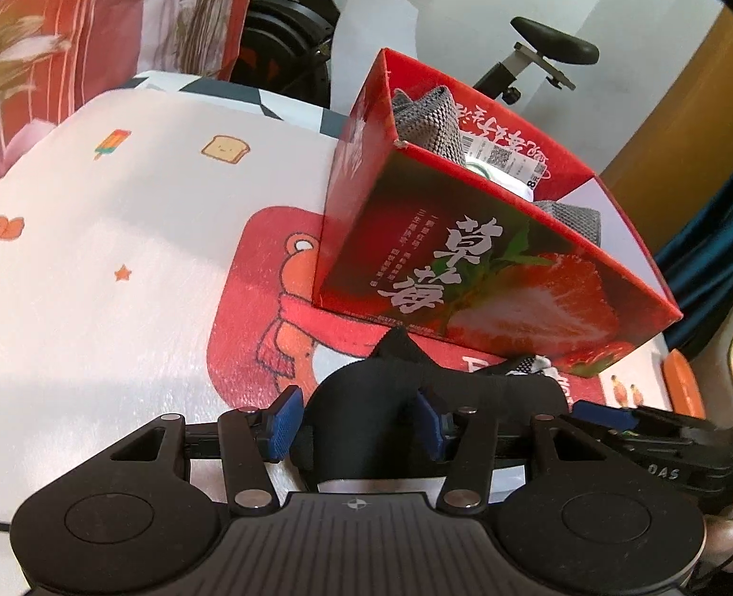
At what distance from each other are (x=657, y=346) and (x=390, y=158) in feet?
2.02

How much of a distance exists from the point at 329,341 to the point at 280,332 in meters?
0.03

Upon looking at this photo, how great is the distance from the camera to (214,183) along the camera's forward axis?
0.27m

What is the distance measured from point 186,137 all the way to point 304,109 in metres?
0.19

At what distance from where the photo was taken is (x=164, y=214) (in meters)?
0.23

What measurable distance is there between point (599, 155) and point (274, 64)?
0.85 m

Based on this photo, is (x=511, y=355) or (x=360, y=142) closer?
(x=360, y=142)

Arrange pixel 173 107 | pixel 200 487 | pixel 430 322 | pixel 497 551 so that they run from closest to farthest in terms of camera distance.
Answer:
pixel 497 551, pixel 200 487, pixel 430 322, pixel 173 107

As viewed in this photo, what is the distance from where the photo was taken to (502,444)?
0.09m

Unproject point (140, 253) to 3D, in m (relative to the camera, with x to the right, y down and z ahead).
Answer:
(-0.152, -0.031, 0.204)

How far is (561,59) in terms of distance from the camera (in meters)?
0.64

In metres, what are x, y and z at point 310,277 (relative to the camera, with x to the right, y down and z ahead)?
(-0.040, -0.015, 0.253)

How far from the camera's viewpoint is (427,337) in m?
0.26

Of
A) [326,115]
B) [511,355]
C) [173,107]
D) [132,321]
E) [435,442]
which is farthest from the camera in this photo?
[326,115]

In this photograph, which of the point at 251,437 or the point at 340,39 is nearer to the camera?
the point at 251,437

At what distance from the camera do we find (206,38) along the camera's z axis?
46.8 cm

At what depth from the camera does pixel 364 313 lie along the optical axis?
0.24m

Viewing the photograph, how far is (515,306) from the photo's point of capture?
0.23m

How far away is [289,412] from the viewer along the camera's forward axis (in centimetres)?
12.1

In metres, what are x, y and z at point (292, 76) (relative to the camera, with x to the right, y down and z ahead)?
(-0.184, -0.570, 0.770)

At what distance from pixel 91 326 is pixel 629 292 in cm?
36.0

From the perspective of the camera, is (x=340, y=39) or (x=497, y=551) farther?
(x=340, y=39)

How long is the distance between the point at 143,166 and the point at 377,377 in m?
0.26
